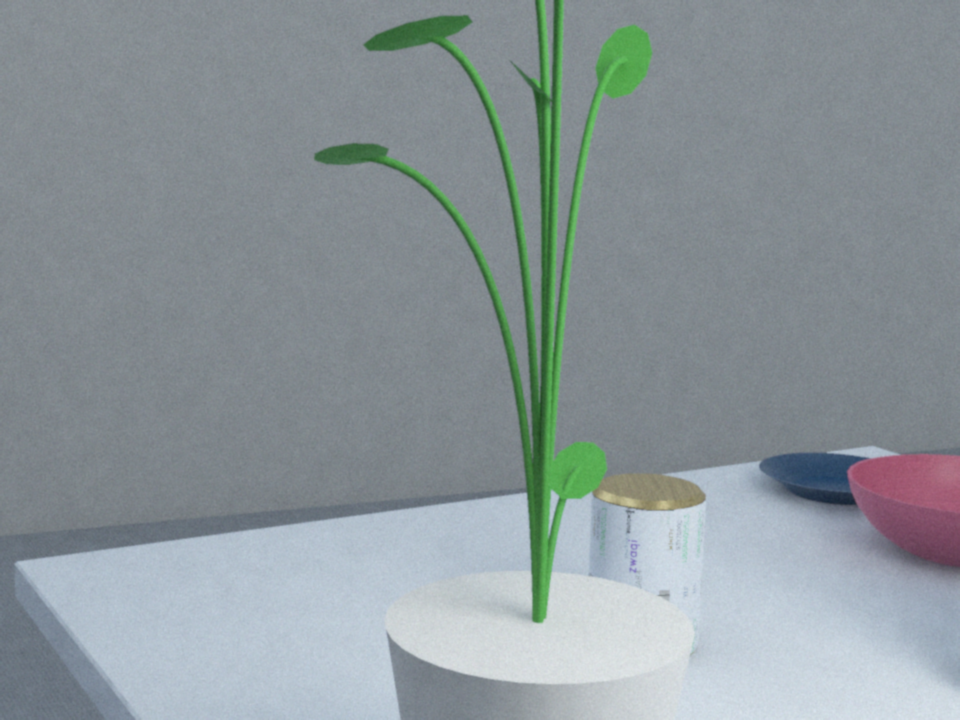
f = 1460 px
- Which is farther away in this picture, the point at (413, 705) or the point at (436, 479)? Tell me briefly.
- The more distant is the point at (436, 479).
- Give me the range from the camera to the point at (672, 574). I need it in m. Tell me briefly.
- I'd say 0.92 metres.
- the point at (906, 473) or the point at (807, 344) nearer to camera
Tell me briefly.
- That would be the point at (906, 473).
